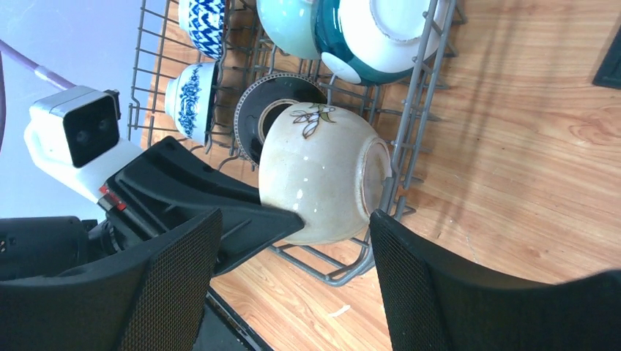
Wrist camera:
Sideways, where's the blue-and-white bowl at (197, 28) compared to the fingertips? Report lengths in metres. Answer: 0.131 metres to the left
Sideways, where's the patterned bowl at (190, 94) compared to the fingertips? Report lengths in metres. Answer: 0.139 metres to the left
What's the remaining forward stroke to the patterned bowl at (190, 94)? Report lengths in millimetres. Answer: 242 millimetres
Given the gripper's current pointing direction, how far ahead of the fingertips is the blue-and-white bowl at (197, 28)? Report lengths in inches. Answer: 12.0 inches
